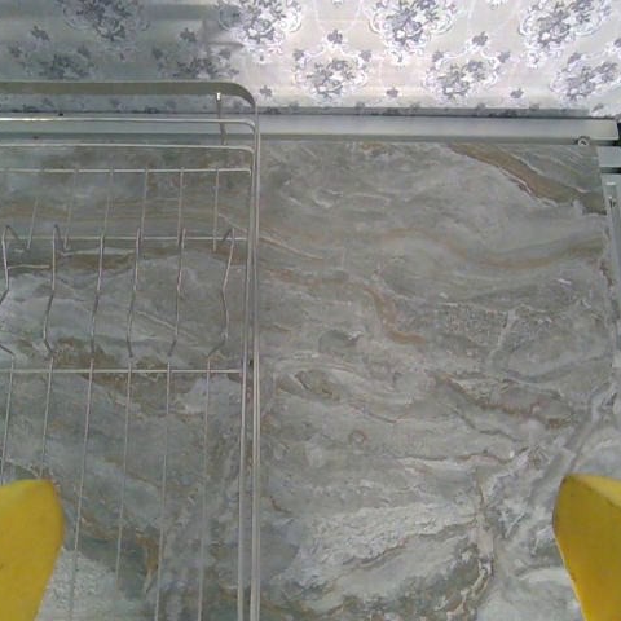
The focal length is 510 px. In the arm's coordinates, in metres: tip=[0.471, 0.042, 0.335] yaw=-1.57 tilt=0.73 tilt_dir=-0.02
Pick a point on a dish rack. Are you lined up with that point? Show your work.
Dish rack: at (80, 324)
Where the gripper would land if lowered vertically: (298, 470)
Gap right in the picture ≈ -0.180 m
Gap up in the picture ≈ 0.118 m
Picture right, in the arm's axes = (cos(yaw), sin(yaw)) = (cos(-1.57), sin(-1.57)) = (0.001, -1.000)
Picture up, in the arm's axes = (-sin(yaw), cos(yaw)) = (1.000, 0.001)
Move = gap right × picture right + gap up × picture up = -0.180 × (0.001, -1.000) + 0.118 × (1.000, 0.001) = (0.118, 0.180) m
Target = tip + move = (0.471, 0.042) + (0.118, 0.180) = (0.589, 0.222) m
Length of the move = √(0.118² + 0.180²) = 0.215 m
Lined up (within 0.02 m)? 0.215 ≥ 0.02, so no
